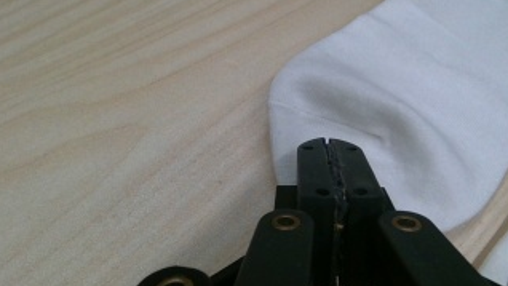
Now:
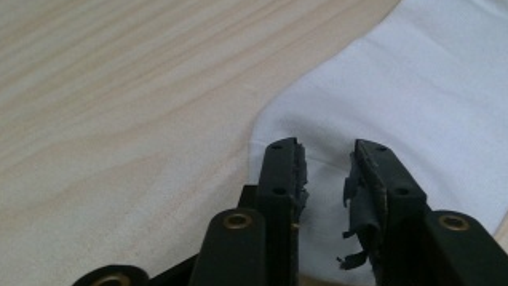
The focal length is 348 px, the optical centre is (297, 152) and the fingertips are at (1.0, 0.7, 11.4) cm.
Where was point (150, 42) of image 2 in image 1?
[135, 15]
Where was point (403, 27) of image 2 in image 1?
[404, 6]
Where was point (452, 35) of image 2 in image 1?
[447, 15]
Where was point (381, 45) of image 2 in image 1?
[384, 21]
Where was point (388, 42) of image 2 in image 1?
[391, 18]
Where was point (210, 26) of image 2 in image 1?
[194, 2]
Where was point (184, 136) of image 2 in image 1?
[165, 106]
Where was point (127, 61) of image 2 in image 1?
[109, 33]
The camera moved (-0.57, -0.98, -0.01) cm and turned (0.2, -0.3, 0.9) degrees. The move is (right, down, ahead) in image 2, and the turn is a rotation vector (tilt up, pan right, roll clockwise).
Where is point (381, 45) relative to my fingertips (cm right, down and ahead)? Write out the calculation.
In image 1: (384, 21)
Lens distortion: small
Corrected for the turn = (384, 21) rotated by (-0.2, 0.3, -0.9) degrees = (384, 21)
Disparity in y = 21 - 45 = -24 px
Pixels from centre = 21 - 152 = -131 px
Depth = (focal length * move down - pixels from centre * move ahead) / disparity = (348 * (-0.98) - (-131) * (-0.01)) / (-24) = (-341.04 - 1.31) / (-24) = -342.35 / (-24) = 14.3 cm
Right of the camera = (x - centre x) * depth / focal length = (381 - 297) * 14.3 / 348 = 3.5 cm
Down from the camera = (y - centre y) * depth / focal length = (45 - 152) * 14.3 / 348 = -4.4 cm
Offset = (right, down, depth) - fingertips = (3.5, -4.4, 14.3) - (1.0, 0.7, 11.4) = (2.5, -5.1, 2.9) cm
Would the fingertips close on that exact spot? no
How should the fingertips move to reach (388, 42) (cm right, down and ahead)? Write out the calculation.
In image 1: (391, 18)
Lens distortion: small
Corrected for the turn = (391, 18) rotated by (-0.2, 0.3, -0.9) degrees = (391, 18)
Disparity in y = 18 - 42 = -24 px
Pixels from centre = 18 - 152 = -134 px
Depth = (focal length * move down - pixels from centre * move ahead) / disparity = (348 * (-0.98) - (-134) * (-0.01)) / (-24) = (-341.04 - 1.34) / (-24) = -342.38 / (-24) = 14.3 cm
Right of the camera = (x - centre x) * depth / focal length = (388 - 297) * 14.3 / 348 = 3.7 cm
Down from the camera = (y - centre y) * depth / focal length = (42 - 152) * 14.3 / 348 = -4.5 cm
Offset = (right, down, depth) - fingertips = (3.7, -4.5, 14.3) - (1.0, 0.7, 11.4) = (2.7, -5.2, 2.9) cm
Would the fingertips close on that exact spot? no
